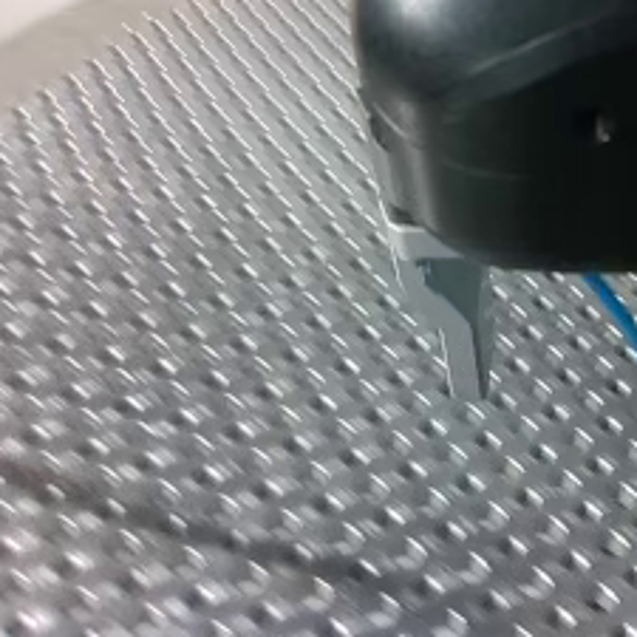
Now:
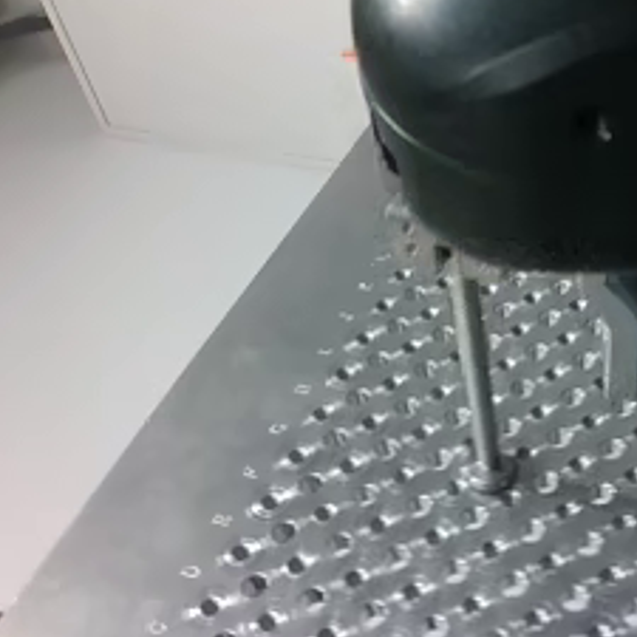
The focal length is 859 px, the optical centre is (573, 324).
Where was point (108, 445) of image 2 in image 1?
out of view
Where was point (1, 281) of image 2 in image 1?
out of view
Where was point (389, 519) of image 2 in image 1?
out of view
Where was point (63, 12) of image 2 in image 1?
out of view
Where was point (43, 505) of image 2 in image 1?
out of view
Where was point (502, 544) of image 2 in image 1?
out of view
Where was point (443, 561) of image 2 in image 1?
out of view
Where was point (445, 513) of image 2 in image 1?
out of view
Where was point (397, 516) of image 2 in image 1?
out of view
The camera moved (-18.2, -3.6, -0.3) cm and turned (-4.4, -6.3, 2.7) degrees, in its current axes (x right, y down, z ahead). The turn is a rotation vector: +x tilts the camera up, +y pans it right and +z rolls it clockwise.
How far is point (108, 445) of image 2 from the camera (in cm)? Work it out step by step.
Match in image 1: out of view, so can't triangulate
Depth ≈ 118.0 cm
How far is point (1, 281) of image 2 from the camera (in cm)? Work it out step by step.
Match in image 1: out of view, so can't triangulate
Depth ≈ 140.6 cm
